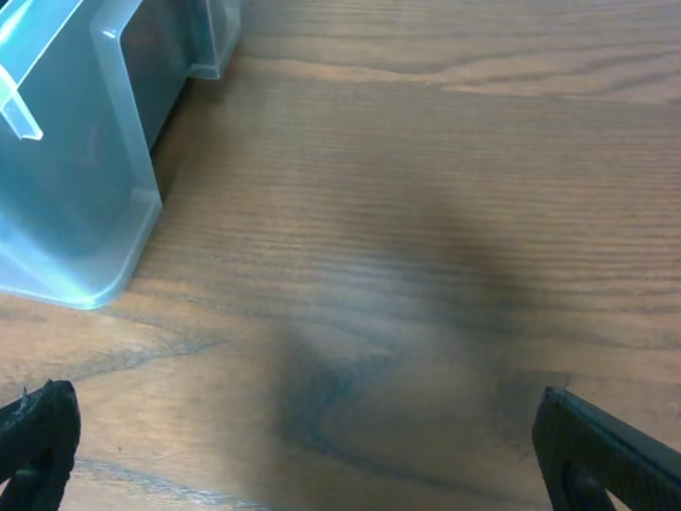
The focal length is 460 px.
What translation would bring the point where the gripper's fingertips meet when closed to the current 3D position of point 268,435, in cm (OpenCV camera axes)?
(-2.3, 4.0, 9.6)

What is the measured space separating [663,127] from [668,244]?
88 mm

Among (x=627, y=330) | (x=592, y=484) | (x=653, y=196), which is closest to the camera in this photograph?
(x=592, y=484)

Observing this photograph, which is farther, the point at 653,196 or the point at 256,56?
the point at 256,56

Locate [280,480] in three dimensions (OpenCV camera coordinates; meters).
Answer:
(-0.024, 0.090, 0.182)

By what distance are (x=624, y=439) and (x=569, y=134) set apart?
25.1 cm

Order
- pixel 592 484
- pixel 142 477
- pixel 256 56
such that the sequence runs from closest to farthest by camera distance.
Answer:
pixel 592 484 → pixel 142 477 → pixel 256 56

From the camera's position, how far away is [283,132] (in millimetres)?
275

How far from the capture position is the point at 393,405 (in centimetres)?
20.0

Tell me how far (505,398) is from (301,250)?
11.6cm

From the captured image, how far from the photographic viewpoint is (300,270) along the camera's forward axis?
0.229 meters

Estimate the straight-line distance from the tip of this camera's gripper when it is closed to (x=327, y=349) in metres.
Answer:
0.116

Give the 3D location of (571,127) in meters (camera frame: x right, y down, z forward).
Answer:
(0.139, -0.078, 0.288)

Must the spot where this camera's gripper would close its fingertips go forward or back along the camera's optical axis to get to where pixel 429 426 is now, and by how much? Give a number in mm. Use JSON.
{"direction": "forward", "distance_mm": 102}

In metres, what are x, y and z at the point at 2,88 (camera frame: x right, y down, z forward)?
(-0.081, -0.040, 0.104)

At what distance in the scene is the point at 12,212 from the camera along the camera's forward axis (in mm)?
144

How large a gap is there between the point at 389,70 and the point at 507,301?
172mm

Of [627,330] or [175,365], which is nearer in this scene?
[175,365]

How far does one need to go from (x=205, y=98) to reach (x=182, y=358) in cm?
16.9

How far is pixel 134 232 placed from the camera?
0.218 m

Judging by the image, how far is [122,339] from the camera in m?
0.206

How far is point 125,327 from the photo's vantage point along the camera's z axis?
20.9cm

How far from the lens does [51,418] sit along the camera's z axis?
0.082 metres

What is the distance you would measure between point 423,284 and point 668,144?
0.182 m

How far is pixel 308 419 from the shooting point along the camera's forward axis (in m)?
0.195

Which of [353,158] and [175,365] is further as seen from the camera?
[353,158]

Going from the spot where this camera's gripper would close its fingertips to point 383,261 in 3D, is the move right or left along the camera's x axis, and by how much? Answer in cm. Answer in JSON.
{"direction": "right", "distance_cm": 2.9}
